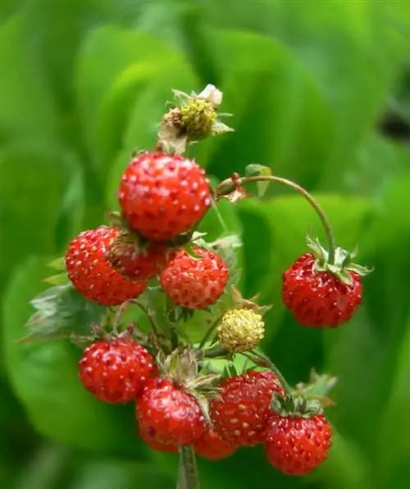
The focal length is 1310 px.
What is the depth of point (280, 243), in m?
0.295
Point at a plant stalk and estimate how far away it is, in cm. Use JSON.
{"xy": [306, 196], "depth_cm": 19.4}
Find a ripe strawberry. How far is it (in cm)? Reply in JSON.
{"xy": [163, 195], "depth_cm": 17.7}
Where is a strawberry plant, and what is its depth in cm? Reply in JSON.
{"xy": [202, 295], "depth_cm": 19.7}
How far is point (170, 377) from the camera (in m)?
0.200
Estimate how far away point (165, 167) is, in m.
0.179
